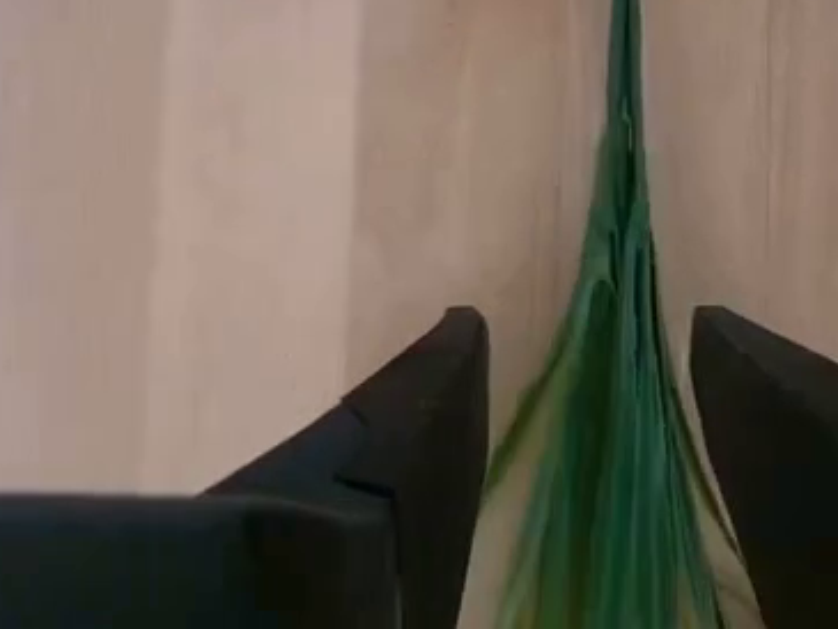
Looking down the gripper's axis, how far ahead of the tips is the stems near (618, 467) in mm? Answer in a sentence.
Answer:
The along-axis distance from the fingertips to the stems near (618, 467) works out to 27 millimeters.
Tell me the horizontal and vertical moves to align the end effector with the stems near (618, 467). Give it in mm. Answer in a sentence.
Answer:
In its own frame, the gripper should go toward the stems near (618, 467) by 9 millimeters to the right and 41 millimeters down.
